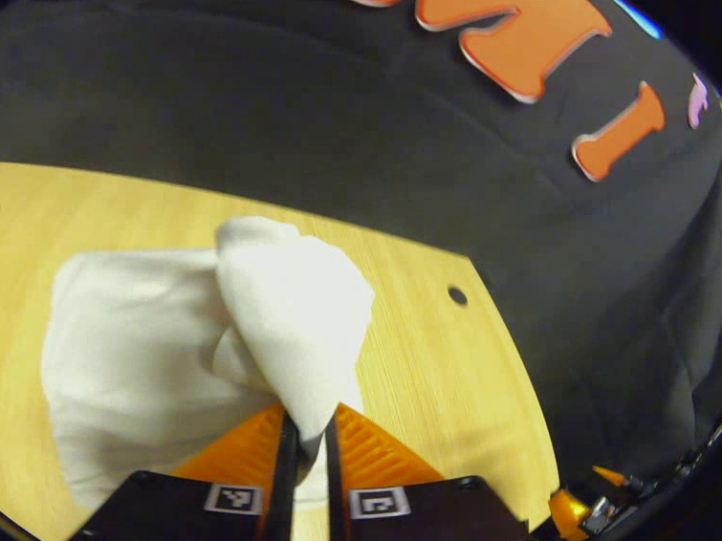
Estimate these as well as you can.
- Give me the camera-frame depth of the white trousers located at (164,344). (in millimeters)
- 158 mm
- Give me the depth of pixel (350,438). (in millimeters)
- 96 mm
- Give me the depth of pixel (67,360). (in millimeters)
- 125 mm
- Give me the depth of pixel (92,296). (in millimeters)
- 161 mm
